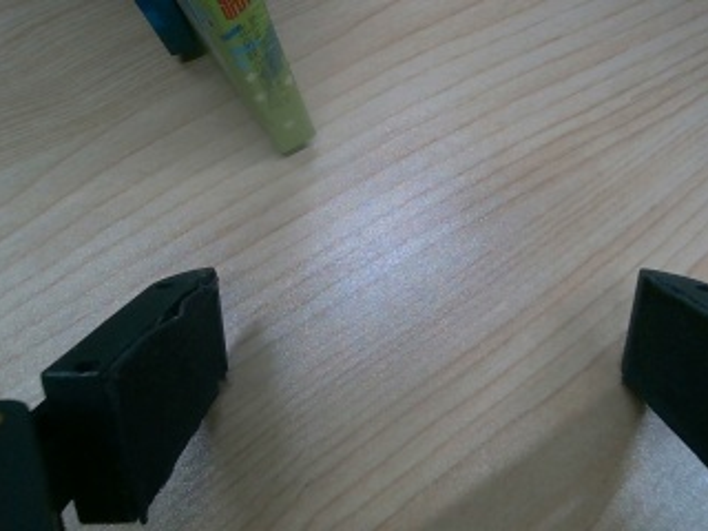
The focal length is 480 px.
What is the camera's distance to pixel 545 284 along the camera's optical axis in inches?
4.15

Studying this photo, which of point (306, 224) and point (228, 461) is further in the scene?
point (306, 224)

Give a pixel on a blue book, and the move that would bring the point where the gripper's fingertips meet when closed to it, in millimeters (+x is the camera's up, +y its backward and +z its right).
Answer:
(167, 27), offset (71, -17, -65)

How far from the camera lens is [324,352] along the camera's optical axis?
0.333ft

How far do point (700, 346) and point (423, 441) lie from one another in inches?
1.97

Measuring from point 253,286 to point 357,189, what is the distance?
0.035m

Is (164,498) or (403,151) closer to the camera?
(164,498)

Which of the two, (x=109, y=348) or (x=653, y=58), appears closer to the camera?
(x=109, y=348)

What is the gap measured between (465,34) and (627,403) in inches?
4.37

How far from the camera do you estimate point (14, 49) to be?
0.485 feet

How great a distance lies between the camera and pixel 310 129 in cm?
12.1

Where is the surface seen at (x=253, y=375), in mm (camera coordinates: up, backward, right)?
(-23, -100, -21)

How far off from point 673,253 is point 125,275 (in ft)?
0.416

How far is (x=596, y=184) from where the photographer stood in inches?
4.60

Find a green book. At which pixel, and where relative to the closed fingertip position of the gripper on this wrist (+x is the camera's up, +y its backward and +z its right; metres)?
(255, 76), offset (0.044, 0.021, -0.034)

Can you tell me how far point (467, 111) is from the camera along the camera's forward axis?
12.9 cm

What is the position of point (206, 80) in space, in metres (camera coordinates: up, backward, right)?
(0.053, -0.139, -0.042)

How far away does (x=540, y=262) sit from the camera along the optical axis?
0.108 m

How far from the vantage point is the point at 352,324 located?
104mm
